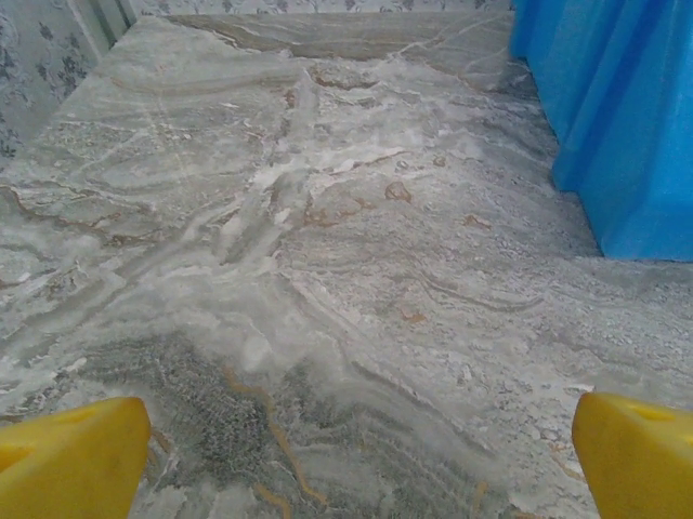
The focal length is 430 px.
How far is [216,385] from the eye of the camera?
16.3 centimetres

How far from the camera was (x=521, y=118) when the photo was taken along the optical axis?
0.846ft

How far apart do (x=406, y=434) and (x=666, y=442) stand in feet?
0.306

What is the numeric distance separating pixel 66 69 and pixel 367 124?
0.296 meters

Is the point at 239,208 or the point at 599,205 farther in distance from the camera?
the point at 239,208

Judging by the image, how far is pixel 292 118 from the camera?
10.63 inches

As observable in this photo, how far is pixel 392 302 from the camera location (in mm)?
183

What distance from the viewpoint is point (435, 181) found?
0.746ft

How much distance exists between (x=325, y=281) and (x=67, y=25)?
1.208 ft

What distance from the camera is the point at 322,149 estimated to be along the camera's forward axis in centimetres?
24.9

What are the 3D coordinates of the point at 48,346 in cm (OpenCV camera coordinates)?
(-12.8, 3.6, 17.7)

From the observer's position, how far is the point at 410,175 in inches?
9.09

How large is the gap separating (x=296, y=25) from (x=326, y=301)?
0.276 m

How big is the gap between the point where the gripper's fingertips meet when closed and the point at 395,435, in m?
0.063

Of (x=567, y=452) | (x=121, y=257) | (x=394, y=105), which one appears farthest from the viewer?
(x=394, y=105)

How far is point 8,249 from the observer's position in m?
0.212

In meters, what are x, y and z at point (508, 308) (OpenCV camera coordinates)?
(0.065, 0.020, 0.177)

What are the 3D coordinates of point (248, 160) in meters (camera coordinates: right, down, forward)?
(-0.060, -0.058, 0.246)

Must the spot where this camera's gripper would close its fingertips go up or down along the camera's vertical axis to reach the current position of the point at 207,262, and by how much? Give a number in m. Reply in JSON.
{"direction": "up", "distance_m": 0.034}

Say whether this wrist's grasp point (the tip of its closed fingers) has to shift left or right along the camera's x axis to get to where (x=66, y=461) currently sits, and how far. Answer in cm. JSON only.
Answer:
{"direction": "left", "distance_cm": 4.8}

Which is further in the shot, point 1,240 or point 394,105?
point 394,105

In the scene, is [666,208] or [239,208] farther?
[239,208]

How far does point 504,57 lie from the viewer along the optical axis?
0.994 feet

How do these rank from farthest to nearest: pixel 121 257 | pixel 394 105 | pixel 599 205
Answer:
pixel 394 105
pixel 121 257
pixel 599 205

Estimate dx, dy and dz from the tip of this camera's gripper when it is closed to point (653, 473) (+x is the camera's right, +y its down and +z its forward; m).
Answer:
(0.048, 0.000, -0.024)

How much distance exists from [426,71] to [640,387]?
0.235m

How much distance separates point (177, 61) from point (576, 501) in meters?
0.364
